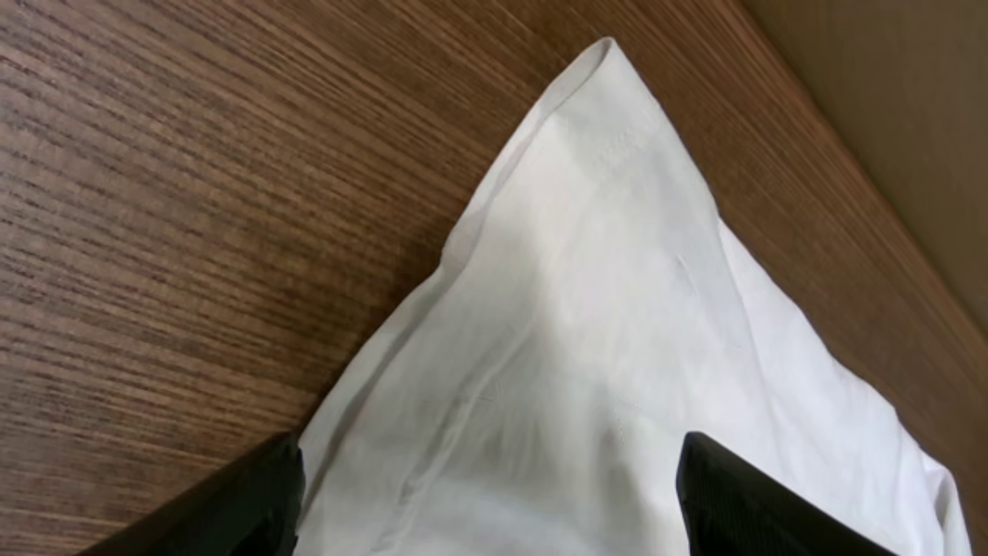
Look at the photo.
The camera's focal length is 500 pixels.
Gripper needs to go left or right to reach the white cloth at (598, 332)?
The white cloth? right.
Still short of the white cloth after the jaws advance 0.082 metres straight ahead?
No
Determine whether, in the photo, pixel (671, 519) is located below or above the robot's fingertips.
In the photo, pixel (671, 519) is below the robot's fingertips.
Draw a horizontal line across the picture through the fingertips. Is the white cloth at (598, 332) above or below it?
In the picture, the white cloth at (598, 332) is above the fingertips.
